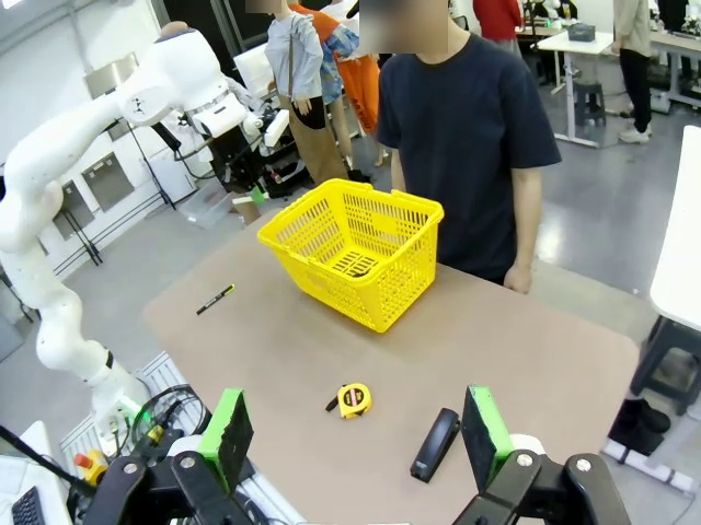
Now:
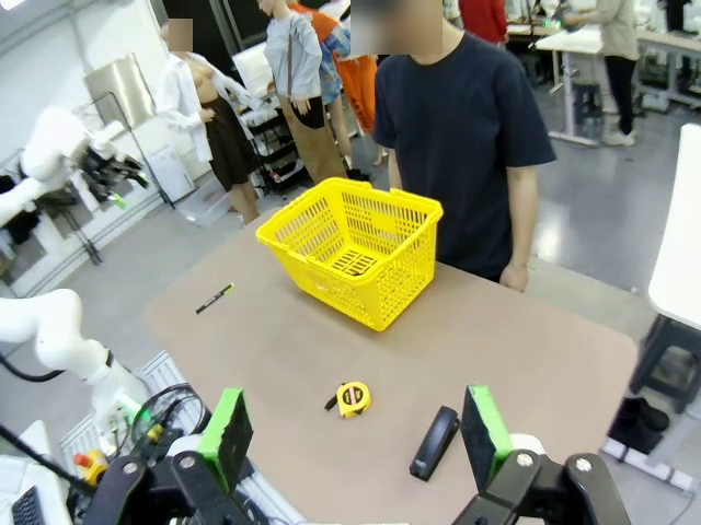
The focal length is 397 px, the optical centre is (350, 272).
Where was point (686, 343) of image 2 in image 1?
[686, 345]
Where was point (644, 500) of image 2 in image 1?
[645, 501]
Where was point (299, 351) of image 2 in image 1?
[300, 352]
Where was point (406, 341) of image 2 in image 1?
[407, 343]
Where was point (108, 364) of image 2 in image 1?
[109, 365]
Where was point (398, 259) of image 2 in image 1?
[399, 261]
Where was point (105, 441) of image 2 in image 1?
[105, 442]
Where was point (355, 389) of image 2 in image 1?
[356, 391]
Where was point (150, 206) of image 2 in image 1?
[151, 206]
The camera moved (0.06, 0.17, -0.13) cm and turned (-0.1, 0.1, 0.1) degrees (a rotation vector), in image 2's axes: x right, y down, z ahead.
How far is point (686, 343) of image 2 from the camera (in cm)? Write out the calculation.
In image 1: (686, 345)
Lens distortion: too large to triangulate
Estimated depth ≈ 104.8 cm
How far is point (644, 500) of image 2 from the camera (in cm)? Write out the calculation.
In image 1: (645, 501)
Lens distortion: too large to triangulate
Estimated depth ≈ 97.7 cm
